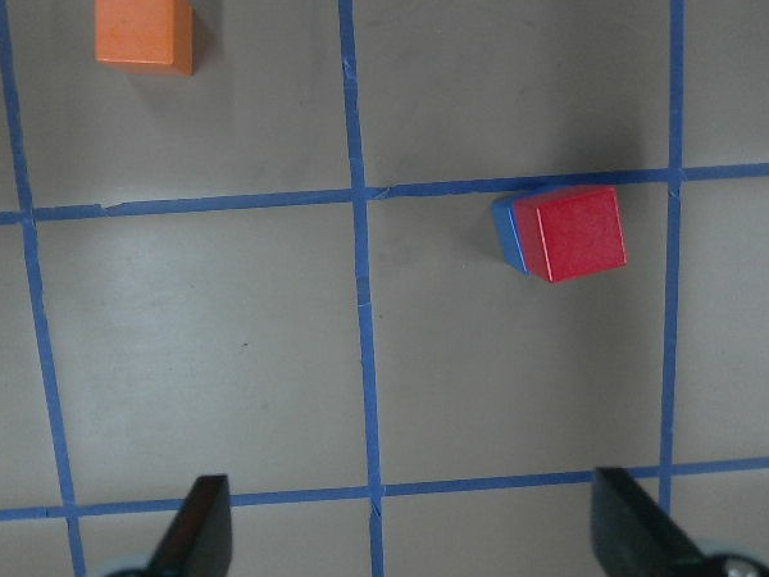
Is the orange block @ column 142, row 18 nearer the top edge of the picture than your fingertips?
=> yes
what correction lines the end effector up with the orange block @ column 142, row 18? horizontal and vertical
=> 151 millimetres left; 192 millimetres up
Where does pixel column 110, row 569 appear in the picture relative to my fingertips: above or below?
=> below
